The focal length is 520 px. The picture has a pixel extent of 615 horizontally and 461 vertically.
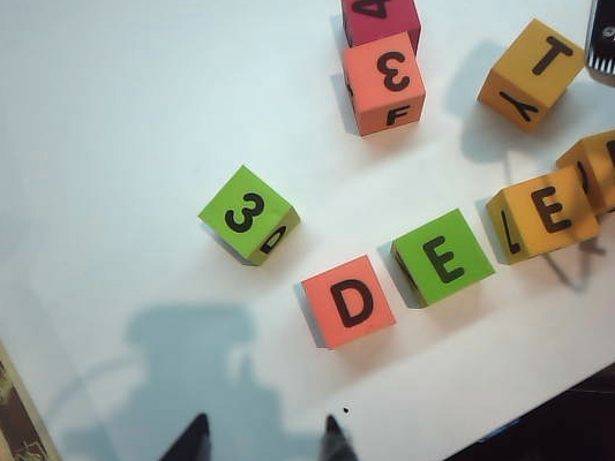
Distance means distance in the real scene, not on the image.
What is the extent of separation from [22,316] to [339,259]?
0.261 metres

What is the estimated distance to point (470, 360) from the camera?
0.387 meters

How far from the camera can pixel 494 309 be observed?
39.2 cm

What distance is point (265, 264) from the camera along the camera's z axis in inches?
16.42

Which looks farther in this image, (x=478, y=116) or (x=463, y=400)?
(x=478, y=116)

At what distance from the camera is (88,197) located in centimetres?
44.4

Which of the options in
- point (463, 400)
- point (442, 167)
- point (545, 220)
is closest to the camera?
point (545, 220)

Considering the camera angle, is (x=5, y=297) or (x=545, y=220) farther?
(x=5, y=297)

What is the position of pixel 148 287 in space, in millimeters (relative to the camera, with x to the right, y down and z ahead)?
(-128, 46, 424)

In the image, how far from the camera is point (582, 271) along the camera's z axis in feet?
1.279

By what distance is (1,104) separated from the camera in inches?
18.51

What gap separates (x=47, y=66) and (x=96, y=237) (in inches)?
6.57

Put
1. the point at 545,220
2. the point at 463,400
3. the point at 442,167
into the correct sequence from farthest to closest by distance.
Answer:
1. the point at 442,167
2. the point at 463,400
3. the point at 545,220

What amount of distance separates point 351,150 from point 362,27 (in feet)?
0.309

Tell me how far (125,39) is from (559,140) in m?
0.377

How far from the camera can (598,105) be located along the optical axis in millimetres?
412

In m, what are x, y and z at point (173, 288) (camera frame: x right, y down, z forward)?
(-0.107, 0.047, 0.422)

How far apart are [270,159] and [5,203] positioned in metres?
0.229

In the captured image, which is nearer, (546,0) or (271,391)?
(271,391)

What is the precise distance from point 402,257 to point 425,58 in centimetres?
18.3

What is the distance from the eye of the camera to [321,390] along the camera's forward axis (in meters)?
0.395

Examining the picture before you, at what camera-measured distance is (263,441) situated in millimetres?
392

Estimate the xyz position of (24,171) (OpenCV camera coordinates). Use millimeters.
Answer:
(-242, -51, 455)
